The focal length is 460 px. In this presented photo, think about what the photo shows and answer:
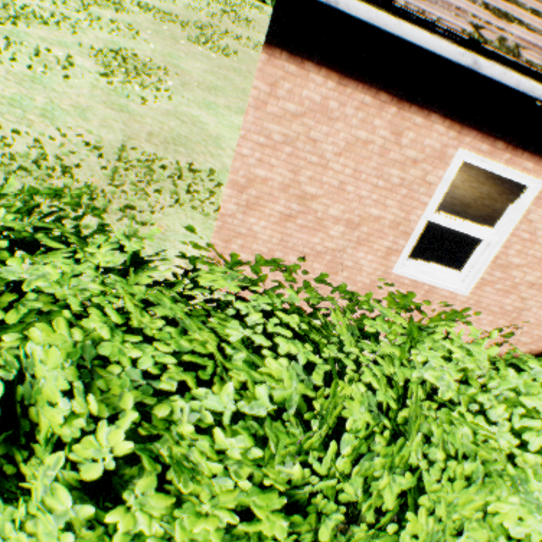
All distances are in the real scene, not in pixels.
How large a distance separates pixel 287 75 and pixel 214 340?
3.05m

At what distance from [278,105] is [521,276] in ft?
11.2

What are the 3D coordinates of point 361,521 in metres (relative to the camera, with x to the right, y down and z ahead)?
(0.78, 2.13, 3.77)

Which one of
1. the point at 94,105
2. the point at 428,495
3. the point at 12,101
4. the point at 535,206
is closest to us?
the point at 428,495

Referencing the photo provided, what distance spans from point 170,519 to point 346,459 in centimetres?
75

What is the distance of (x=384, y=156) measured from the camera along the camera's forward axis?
4.59 m

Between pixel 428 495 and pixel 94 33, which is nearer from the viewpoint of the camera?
pixel 428 495

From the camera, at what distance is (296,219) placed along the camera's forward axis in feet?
16.7

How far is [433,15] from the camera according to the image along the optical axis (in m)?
3.68

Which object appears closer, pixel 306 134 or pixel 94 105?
pixel 306 134

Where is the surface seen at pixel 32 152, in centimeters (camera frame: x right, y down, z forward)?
(-323, -163, 705)

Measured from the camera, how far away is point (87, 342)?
5.48 ft

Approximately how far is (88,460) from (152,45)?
13673 millimetres

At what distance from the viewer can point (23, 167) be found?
21.6 ft

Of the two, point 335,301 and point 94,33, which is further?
point 94,33

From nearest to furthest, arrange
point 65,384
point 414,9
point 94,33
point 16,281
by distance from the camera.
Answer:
point 65,384, point 16,281, point 414,9, point 94,33

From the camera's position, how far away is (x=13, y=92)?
27.5ft

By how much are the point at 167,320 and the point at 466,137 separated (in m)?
3.38

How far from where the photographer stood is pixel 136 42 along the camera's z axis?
13121 millimetres

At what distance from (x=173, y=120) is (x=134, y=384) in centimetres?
873

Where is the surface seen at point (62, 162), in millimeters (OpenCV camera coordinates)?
(-2811, -1490, 6966)

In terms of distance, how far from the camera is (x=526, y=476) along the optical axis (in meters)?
1.73

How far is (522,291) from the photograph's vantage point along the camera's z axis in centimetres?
533
